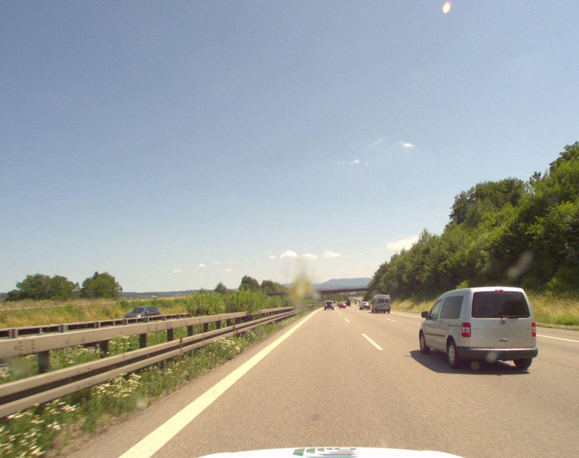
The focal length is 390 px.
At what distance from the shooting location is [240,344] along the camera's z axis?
11312 millimetres

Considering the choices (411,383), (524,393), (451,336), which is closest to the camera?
(524,393)

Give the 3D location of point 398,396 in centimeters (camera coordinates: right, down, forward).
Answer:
(175, 262, 578)

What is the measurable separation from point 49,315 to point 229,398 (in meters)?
39.8

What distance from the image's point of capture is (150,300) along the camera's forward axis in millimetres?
63365

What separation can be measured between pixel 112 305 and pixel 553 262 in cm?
5043

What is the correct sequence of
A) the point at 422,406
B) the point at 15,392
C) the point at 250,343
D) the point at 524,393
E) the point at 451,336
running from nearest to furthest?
1. the point at 15,392
2. the point at 422,406
3. the point at 524,393
4. the point at 451,336
5. the point at 250,343

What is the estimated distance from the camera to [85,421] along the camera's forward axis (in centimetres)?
448

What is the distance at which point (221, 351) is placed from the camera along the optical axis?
9792mm

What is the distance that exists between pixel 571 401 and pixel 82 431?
6.58 m

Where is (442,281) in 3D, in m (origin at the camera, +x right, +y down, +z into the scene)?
(26.25, 8.82, 64.57)

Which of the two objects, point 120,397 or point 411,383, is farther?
point 411,383

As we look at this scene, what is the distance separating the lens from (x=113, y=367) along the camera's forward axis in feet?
18.8

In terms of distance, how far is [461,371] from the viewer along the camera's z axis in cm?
775

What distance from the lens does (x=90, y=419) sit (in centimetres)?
448

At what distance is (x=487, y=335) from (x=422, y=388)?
5.04ft

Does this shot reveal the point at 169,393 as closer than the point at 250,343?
Yes

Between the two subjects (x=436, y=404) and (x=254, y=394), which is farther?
(x=254, y=394)

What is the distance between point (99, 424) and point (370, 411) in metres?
3.35

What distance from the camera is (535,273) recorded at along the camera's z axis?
36003mm

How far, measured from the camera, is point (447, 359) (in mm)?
9288

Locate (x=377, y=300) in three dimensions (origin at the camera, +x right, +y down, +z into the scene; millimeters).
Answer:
(12000, 9575, 51347)

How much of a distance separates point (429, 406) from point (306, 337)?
11.2 meters
